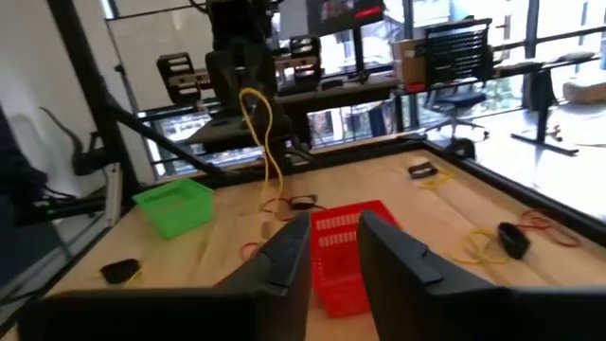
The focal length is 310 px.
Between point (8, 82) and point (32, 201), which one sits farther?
point (8, 82)

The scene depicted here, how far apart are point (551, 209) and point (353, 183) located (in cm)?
33.5

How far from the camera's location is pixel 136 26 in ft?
10.258

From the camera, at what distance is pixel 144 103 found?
3.355 metres

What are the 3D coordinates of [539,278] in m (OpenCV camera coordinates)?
(0.244, 0.113, 0.324)

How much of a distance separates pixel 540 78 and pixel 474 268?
11.055 ft

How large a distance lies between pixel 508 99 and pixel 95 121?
3.987 metres

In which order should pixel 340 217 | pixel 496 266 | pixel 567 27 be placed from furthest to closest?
pixel 567 27 → pixel 340 217 → pixel 496 266

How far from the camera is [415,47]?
230.0 cm

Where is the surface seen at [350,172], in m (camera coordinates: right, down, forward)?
(0.095, 0.001, 0.709)

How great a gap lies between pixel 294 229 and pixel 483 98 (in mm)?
3948

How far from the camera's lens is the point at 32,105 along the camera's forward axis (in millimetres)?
2789

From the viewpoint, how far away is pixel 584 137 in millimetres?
2879

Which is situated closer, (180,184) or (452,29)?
(180,184)

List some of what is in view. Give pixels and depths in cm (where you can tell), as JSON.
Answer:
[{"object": "red basket", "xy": [346, 248], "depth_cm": 42.8}, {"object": "green basket", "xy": [175, 206]}]

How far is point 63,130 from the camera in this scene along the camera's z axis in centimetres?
307.6

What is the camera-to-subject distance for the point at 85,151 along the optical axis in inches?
130.45

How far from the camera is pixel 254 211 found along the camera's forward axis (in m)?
0.599
